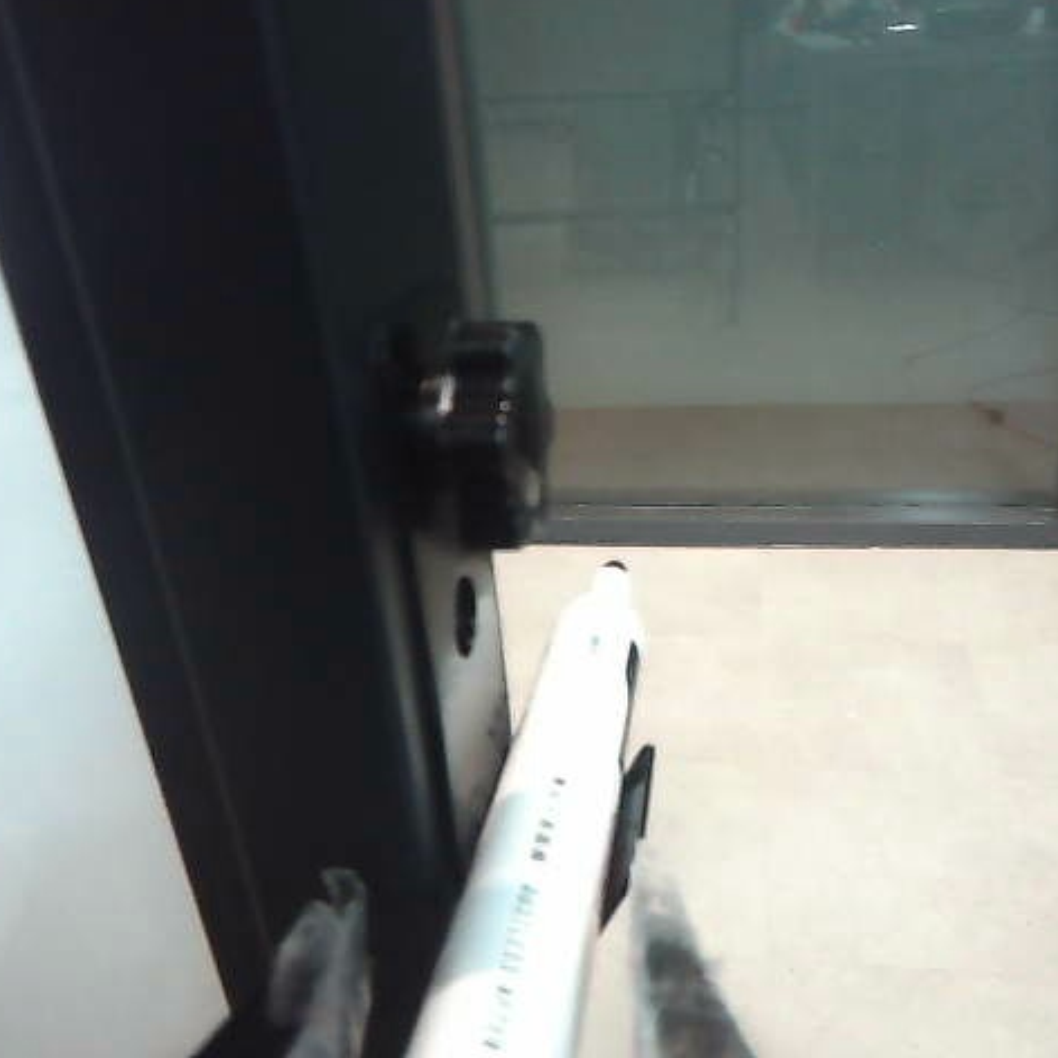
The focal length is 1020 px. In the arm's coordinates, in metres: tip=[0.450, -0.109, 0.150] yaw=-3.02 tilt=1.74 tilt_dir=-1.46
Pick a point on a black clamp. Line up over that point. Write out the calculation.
Black clamp: at (471, 420)
Spot straight below the gripper: (497, 930)
Error right in the image: about -0.001 m
Error up in the image: about 0.011 m
Image right, in the arm's axes = (cos(yaw), sin(yaw)) = (cos(-3.02), sin(-3.02)) = (-0.993, -0.121)
Image up, in the arm's axes = (-sin(yaw), cos(yaw)) = (0.121, -0.993)
Move = error right * image right + error up * image up = -0.001 * (-0.993, -0.121) + 0.011 * (0.121, -0.993) = (0.002, -0.011) m
Goal = tip + move = (0.450, -0.109) + (0.002, -0.011) = (0.452, -0.120) m
Distance to move = sqrt(0.002^2 + (-0.011)^2) = 0.011 m
Lined up before moving (within 0.02 m)? 0.011 < 0.02, so yes
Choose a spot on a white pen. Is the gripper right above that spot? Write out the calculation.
White pen: at (543, 812)
Spot straight below the gripper: (497, 930)
Error right in the image: about 0.003 m
Error up in the image: about 0.016 m
Image right, in the arm's axes = (cos(yaw), sin(yaw)) = (cos(-3.02), sin(-3.02)) = (-0.993, -0.121)
Image up, in the arm's axes = (-sin(yaw), cos(yaw)) = (0.121, -0.993)
Move = error right * image right + error up * image up = 0.003 * (-0.993, -0.121) + 0.016 * (0.121, -0.993) = (-0.001, -0.016) m
Goal = tip + move = (0.450, -0.109) + (-0.001, -0.016) = (0.449, -0.125) m
Distance to move = sqrt((-0.001)^2 + (-0.016)^2) = 0.016 m
Lined up (within 0.02 m)? 0.016 < 0.02, so yes
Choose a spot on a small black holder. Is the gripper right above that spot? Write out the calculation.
Small black holder: at (630, 817)
Spot straight below the gripper: (497, 930)
Error right in the image: about 0.013 m
Error up in the image: about 0.022 m
Image right, in the arm's axes = (cos(yaw), sin(yaw)) = (cos(-3.02), sin(-3.02)) = (-0.993, -0.121)
Image up, in the arm's axes = (-sin(yaw), cos(yaw)) = (0.121, -0.993)
Move = error right * image right + error up * image up = 0.013 * (-0.993, -0.121) + 0.022 * (0.121, -0.993) = (-0.010, -0.023) m
Goal = tip + move = (0.450, -0.109) + (-0.010, -0.023) = (0.440, -0.132) m
Distance to move = sqrt((-0.010)^2 + (-0.023)^2) = 0.025 m
Lined up (within 0.02 m)? 0.025 >= 0.02, so no
